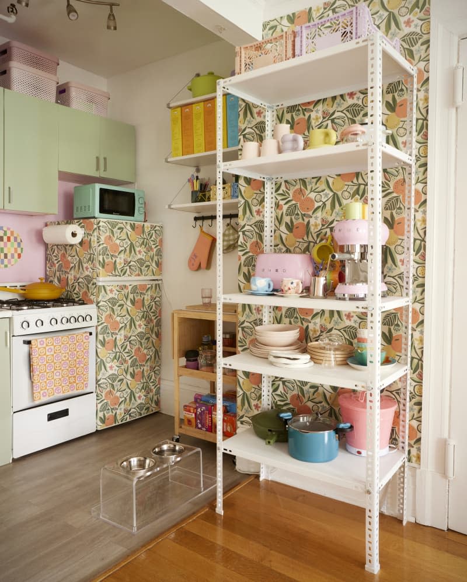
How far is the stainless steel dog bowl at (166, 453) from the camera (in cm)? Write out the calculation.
Endpoints: (151, 451), (185, 451)
Real span ≈ 17.9 cm
Apparent span = 185 - 151 = 34 px
Focal length ≈ 480 px
Depth = focal length * real span / apparent span = 480 * 17.9 / 34 = 252.7 cm
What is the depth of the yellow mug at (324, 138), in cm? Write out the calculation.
Endpoints: (308, 139), (336, 136)
Real span ≈ 11.4 cm
Apparent span = sqrt((336 - 308)^2 + (139 - 136)^2) = 28 px
Depth = focal length * real span / apparent span = 480 * 11.4 / 28 = 195.4 cm
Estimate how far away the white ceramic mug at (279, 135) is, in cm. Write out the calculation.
Endpoints: (281, 123), (279, 151)
Real span ≈ 12.5 cm
Apparent span = sqrt((281 - 279)^2 + (151 - 123)^2) = 28 px
Depth = focal length * real span / apparent span = 480 * 12.5 / 28 = 214.3 cm
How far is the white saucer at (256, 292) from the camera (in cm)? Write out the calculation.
Endpoints: (243, 291), (273, 293)
Real span ≈ 13.8 cm
Apparent span = sqrt((273 - 243)^2 + (293 - 291)^2) = 30 px
Depth = focal length * real span / apparent span = 480 * 13.8 / 30 = 220.8 cm
